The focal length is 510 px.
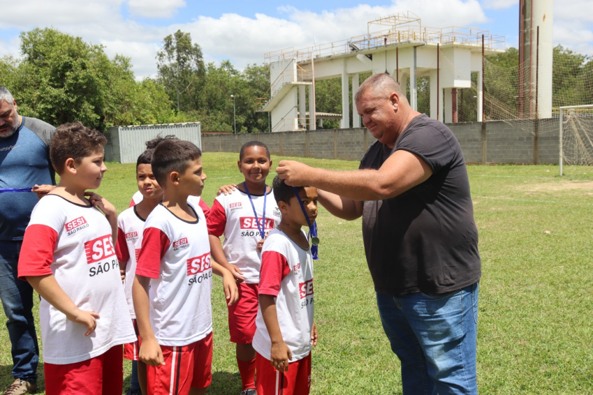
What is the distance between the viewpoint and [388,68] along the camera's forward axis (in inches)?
1428

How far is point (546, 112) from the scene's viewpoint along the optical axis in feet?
89.9

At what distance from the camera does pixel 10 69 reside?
3975cm

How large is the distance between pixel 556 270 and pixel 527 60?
22354 millimetres

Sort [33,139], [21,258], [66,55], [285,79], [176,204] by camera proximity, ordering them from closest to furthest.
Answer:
[21,258]
[176,204]
[33,139]
[66,55]
[285,79]

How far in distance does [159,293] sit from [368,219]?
1291 millimetres

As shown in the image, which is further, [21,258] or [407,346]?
[407,346]

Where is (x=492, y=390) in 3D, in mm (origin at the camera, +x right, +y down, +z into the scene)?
(1481, 1459, 3867)

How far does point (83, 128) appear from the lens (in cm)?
298

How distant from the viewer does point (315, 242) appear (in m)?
2.96

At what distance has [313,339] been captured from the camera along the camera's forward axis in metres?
3.21

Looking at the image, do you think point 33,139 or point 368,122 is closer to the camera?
point 368,122

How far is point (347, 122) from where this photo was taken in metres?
39.1

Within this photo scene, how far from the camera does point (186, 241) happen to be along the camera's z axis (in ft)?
9.77

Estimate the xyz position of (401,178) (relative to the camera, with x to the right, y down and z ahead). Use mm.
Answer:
(530, -95, 2594)

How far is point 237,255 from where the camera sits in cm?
397

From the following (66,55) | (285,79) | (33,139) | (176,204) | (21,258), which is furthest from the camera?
(285,79)

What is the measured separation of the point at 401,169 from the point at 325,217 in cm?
1011

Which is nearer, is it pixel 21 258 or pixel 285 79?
pixel 21 258

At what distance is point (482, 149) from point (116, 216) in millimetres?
26463

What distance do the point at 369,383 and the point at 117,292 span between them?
2.16 meters

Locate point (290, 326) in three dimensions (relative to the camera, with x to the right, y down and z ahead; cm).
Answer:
(-3, 75, 297)

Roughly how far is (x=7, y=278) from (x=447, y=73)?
118ft
